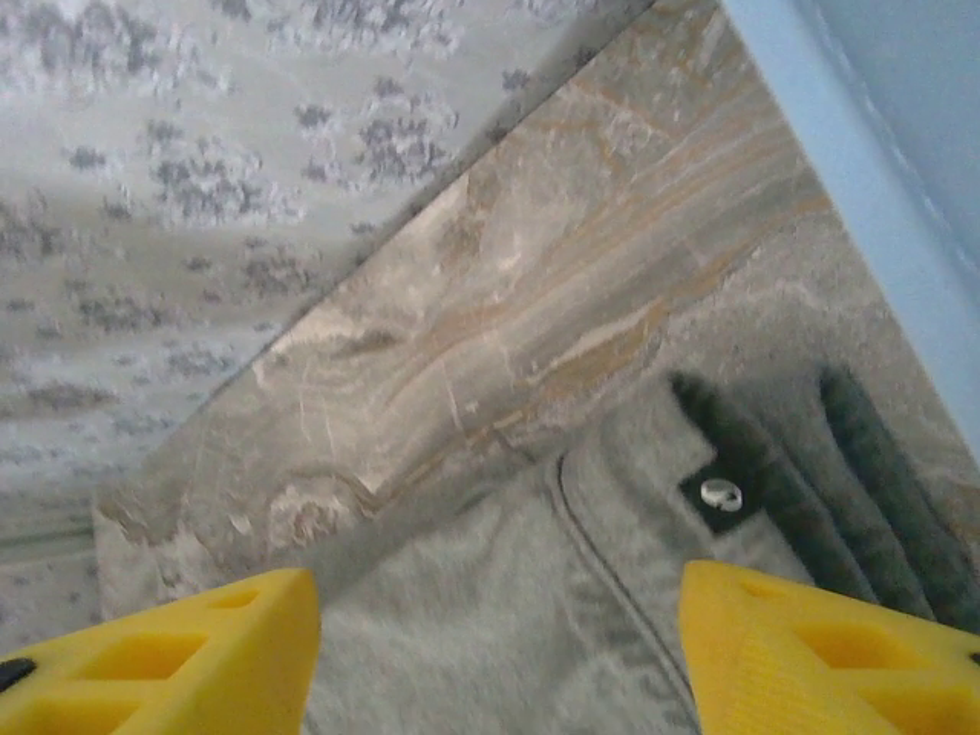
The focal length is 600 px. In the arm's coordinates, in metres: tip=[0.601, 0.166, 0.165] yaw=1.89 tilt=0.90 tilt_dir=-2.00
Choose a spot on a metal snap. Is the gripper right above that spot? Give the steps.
Metal snap: at (718, 493)
Where the gripper would land: (710, 531)
Gap right in the picture ~ 0.003 m
Gap up in the picture ~ 0.009 m
Picture right, in the arm's axes = (cos(yaw), sin(yaw)) = (cos(1.89), sin(1.89)) = (-0.314, 0.949)
Picture up, in the arm's axes = (-sin(yaw), cos(yaw)) = (-0.949, -0.314)
Move = gap right * picture right + gap up * picture up = 0.003 * (-0.314, 0.949) + 0.009 * (-0.949, -0.314) = (-0.009, 0.000) m
Target = tip + move = (0.601, 0.166) + (-0.009, 0.000) = (0.592, 0.166) m
Distance to move = sqrt((-0.009)**2 + 0.000**2) = 0.009 m
Lined up (within 0.02 m)? 0.009 < 0.02, so yes
